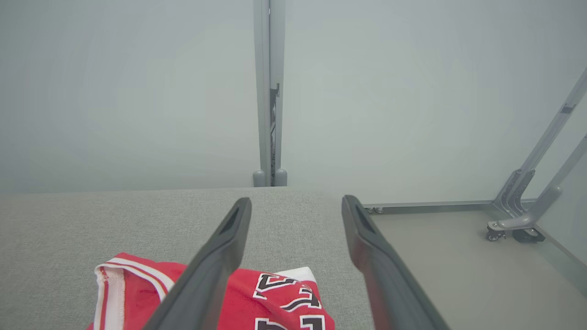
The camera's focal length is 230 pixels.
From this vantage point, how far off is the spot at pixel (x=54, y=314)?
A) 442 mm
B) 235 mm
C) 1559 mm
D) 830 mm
B
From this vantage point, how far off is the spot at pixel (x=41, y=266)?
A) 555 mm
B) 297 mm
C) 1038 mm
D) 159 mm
B
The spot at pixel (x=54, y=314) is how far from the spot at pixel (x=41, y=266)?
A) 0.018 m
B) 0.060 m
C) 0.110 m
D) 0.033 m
C
